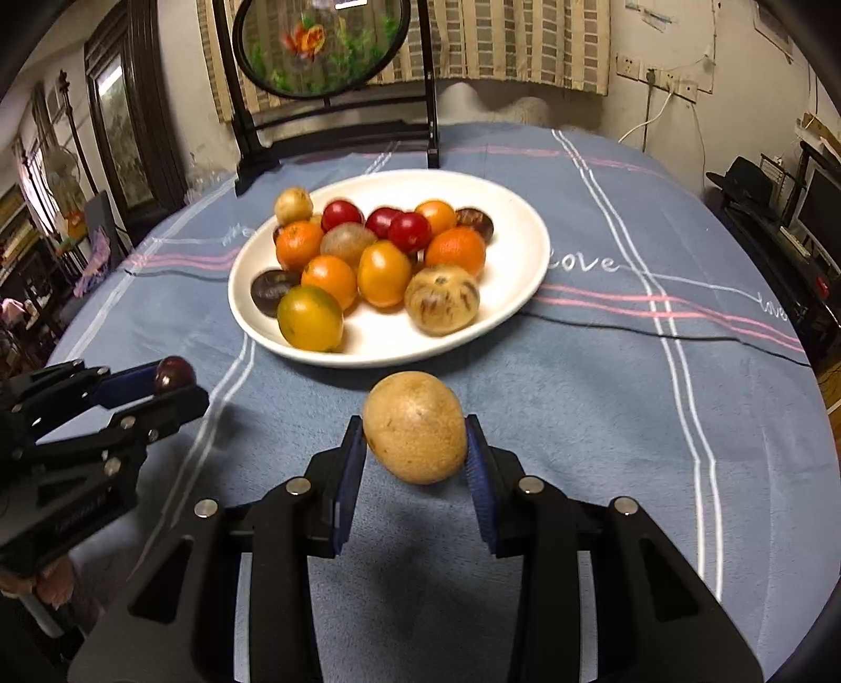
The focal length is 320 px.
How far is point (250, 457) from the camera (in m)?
0.163
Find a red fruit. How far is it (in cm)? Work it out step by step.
Pixel: (410, 231)
Edge pixels: (393, 218), (427, 245)
Apparent size = sqrt((427 - 393)^2 + (245 - 218)^2) = 43 px
Real size: about 3.0 cm
Depth = focal length * real size / apparent size = 320 * 3.0 / 43 = 22.3 cm
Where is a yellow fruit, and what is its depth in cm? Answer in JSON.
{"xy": [310, 321], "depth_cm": 17.0}
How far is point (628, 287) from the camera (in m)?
0.213
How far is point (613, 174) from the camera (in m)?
0.353
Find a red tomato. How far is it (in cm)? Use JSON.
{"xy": [340, 211], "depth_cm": 22.7}
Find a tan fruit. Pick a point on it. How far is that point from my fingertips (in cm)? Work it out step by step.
Where the fingertips would meet: at (419, 432), depth: about 12.9 cm
Tan fruit: at (413, 421), depth: about 10.0 cm
Forward = object depth - fingertip depth = 10.0 - 12.9 = -2.9 cm
Right of the fingertips: about -0.2 cm
Down from the fingertips: about -1.2 cm
Distance = sqrt(forward^2 + right^2 + down^2) = sqrt((-2.9)^2 + (-0.2)^2 + (-1.2)^2) = 3.1 cm
